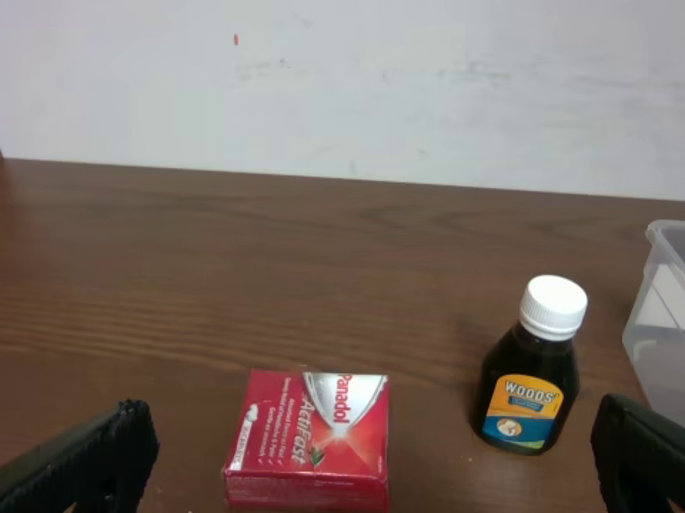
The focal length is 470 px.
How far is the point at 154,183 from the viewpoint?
60.7 cm

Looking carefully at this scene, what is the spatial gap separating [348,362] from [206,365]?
0.338 feet

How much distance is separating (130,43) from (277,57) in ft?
0.593

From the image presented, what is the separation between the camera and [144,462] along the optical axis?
0.308 feet

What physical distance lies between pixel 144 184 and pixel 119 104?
113 mm

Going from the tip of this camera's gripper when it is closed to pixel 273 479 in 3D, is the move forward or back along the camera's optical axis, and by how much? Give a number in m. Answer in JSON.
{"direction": "forward", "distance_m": 0.142}

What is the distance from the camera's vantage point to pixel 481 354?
0.348 metres

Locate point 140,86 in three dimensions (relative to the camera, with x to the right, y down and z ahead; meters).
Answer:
(-0.256, -0.216, 0.597)

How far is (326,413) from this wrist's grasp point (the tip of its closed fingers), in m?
0.176

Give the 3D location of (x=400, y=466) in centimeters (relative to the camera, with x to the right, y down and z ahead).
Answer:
(3.4, 12.4, 27.0)

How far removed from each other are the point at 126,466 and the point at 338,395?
194 millimetres

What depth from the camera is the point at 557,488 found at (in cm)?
25.7

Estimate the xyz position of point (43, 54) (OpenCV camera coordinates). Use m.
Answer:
(-0.373, -0.253, 0.591)

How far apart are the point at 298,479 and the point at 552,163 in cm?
50.9

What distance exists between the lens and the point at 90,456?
7.6cm

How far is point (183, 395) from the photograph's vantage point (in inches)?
12.42

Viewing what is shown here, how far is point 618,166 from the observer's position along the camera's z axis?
0.572m

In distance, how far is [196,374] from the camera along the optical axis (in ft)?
1.088

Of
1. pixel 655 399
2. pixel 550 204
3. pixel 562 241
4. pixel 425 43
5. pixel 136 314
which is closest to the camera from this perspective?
pixel 655 399

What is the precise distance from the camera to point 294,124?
598 mm

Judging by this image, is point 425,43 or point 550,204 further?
point 550,204

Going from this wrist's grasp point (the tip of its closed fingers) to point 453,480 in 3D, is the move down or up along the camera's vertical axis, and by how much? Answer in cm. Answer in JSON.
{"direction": "down", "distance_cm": 9.5}

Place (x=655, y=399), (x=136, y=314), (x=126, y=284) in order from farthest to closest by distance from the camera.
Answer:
(x=126, y=284) > (x=136, y=314) > (x=655, y=399)

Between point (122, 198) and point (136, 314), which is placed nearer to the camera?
point (136, 314)

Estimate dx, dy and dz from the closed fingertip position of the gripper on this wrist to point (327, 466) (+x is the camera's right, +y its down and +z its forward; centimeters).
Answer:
(-1.1, 7.4, 14.2)

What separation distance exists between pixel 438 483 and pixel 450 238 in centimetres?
28.4

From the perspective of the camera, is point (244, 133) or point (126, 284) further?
point (244, 133)
